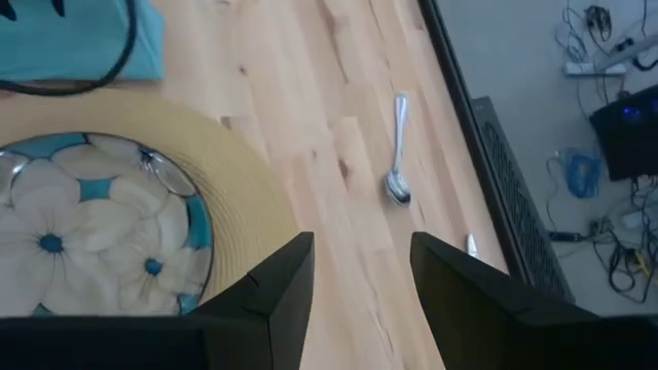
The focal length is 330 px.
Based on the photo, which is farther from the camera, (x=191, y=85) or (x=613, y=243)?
(x=613, y=243)

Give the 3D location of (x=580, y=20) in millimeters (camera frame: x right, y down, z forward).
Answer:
(1806, -1208, 2382)

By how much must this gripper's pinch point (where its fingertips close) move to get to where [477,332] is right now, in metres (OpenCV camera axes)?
(0.020, 0.011, -0.041)

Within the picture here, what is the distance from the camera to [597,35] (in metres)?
2.435

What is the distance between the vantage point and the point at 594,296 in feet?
5.709

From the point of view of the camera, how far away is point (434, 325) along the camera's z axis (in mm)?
89

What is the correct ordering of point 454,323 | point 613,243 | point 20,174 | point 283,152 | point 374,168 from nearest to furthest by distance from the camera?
1. point 454,323
2. point 20,174
3. point 283,152
4. point 374,168
5. point 613,243

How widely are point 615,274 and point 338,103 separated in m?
2.201

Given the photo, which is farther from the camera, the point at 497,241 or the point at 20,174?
the point at 497,241

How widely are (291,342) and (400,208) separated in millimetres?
390

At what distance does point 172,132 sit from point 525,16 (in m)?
2.492

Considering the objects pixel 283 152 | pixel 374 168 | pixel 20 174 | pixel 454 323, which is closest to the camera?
pixel 454 323

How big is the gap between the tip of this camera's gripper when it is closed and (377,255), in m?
0.321

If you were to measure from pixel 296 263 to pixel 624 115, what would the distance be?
2654mm

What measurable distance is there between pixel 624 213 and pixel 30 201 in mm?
2698

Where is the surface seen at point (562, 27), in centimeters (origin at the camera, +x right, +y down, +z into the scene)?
(160.1, -110.2, 226.8)

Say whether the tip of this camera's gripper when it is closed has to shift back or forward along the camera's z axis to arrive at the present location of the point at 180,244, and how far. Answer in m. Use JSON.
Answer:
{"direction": "forward", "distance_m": 0.214}

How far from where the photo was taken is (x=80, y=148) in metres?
0.302

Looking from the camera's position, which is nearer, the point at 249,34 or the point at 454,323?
the point at 454,323

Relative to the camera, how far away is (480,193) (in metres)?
0.513

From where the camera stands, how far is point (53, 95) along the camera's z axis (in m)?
0.320

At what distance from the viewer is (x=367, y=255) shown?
1.358 feet

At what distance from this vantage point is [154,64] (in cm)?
35.1

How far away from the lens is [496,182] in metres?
0.509

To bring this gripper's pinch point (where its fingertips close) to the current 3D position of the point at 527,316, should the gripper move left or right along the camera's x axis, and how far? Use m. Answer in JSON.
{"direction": "right", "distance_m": 0.023}

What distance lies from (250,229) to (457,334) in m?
0.311

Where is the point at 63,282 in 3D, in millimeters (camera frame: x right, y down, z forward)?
(-231, 82, 285)
